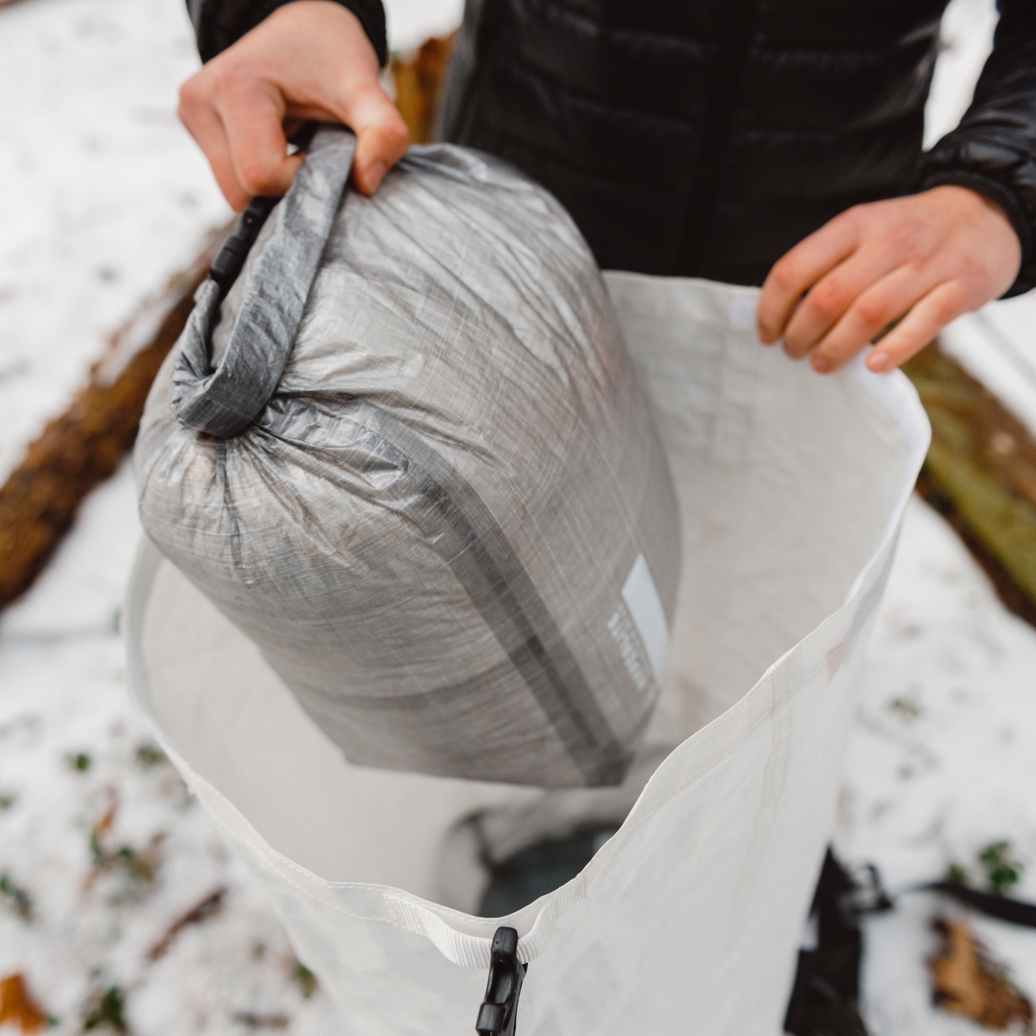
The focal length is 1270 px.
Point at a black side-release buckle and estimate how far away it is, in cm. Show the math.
Pixel: (240, 243)
Endpoints: (220, 296), (265, 198)
Size in pixels = √((265 − 220)² + (296 − 198)²) = 108 px
True size ≈ 4.7 cm
Distance from the camera = focal length × true size ÷ size in pixels = 1270 × 4.7 ÷ 108 = 55.3 cm
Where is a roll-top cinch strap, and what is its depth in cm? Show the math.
Pixel: (262, 300)
Endpoints: (197, 428), (349, 133)
Size in pixels = √((349 − 197)² + (428 − 133)²) = 332 px
True size ≈ 13.4 cm
Distance from the camera = focal length × true size ÷ size in pixels = 1270 × 13.4 ÷ 332 = 51.3 cm
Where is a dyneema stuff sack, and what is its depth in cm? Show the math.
Pixel: (425, 475)
Endpoints: (306, 159), (544, 785)
Size in pixels = √((544 − 306)² + (785 − 159)²) = 670 px
True size ≈ 28.4 cm
Distance from the camera = focal length × true size ÷ size in pixels = 1270 × 28.4 ÷ 670 = 53.8 cm
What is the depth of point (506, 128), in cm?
70.6
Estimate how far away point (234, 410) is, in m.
0.498
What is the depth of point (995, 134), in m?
0.579
